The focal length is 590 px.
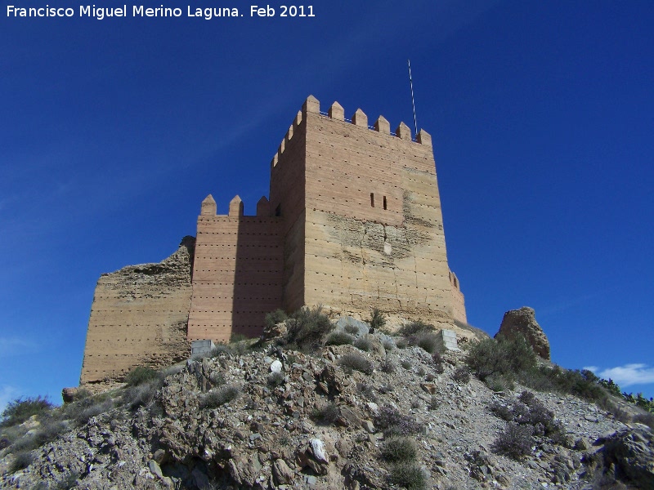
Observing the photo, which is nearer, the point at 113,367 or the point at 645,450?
the point at 645,450

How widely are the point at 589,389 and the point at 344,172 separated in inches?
365

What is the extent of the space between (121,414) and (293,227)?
296 inches

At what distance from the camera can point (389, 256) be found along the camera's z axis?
1778cm

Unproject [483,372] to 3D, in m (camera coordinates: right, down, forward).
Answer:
(3.88, 3.17, 14.64)

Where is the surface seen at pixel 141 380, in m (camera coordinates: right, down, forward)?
(-5.09, 3.70, 16.14)

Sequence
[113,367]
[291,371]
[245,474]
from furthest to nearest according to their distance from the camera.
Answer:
1. [113,367]
2. [291,371]
3. [245,474]

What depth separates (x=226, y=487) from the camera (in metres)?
10.4

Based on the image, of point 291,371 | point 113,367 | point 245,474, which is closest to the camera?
point 245,474

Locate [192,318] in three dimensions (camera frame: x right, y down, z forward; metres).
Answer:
(-4.01, 2.18, 17.61)

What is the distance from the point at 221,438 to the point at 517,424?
20.2ft

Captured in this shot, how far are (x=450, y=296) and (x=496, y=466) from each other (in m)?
7.97

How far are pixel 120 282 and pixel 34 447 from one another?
20.7 feet

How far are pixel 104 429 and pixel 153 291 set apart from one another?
624 centimetres

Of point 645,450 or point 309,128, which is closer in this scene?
point 645,450

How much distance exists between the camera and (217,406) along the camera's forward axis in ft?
38.9

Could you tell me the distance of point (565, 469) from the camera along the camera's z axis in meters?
10.9

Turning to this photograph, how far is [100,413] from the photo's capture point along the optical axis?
537 inches

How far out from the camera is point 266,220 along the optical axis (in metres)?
19.2

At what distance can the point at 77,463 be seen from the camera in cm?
1201

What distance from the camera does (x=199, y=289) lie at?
18.1m

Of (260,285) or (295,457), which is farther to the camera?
(260,285)

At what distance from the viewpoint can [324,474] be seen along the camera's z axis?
1018 cm
